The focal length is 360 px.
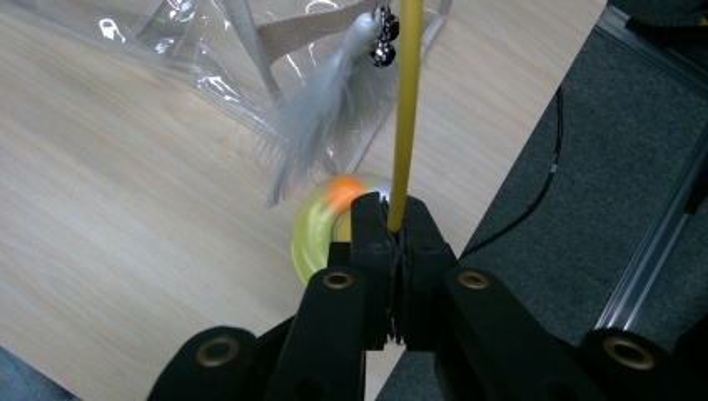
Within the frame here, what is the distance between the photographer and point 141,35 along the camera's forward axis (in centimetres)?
33.9

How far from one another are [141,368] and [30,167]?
0.203 m

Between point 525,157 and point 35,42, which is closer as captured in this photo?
point 35,42

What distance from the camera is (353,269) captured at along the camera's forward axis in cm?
7.8

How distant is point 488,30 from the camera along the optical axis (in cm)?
35.9

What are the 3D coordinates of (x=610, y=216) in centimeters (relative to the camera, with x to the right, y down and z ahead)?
(71.5, 4.5, 100.2)

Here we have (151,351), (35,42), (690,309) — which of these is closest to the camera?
(151,351)

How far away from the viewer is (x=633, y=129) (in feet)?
3.397

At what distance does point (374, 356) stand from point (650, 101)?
47.12 inches

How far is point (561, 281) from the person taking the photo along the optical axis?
0.975 metres

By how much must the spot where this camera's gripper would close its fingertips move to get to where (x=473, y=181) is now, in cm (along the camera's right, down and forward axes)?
(10.3, -2.4, 22.6)

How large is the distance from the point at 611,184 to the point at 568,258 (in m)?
0.248

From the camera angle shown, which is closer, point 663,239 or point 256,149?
point 256,149

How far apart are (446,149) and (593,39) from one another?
1.045 meters

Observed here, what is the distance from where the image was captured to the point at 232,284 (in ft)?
1.038

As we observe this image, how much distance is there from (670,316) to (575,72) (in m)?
0.722

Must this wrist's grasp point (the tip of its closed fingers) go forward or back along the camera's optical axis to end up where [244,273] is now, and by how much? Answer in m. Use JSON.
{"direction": "forward", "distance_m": 0.206}

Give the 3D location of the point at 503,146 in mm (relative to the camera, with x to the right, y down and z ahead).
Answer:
(143, -51, 345)

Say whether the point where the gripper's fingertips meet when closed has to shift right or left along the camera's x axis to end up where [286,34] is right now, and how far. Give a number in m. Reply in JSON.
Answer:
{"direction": "left", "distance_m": 0.045}

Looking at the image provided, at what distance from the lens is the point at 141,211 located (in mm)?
320

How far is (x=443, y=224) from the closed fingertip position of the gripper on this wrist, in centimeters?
23.2

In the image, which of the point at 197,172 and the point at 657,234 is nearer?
the point at 197,172

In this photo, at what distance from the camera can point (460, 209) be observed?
0.335 m

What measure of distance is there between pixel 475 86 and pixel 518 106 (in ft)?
0.153

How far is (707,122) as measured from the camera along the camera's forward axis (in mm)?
1045

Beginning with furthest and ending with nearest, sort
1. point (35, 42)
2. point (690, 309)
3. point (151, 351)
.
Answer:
point (690, 309) > point (35, 42) > point (151, 351)

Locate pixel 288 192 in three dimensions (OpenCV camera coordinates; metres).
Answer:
(-0.058, -0.006, 0.326)
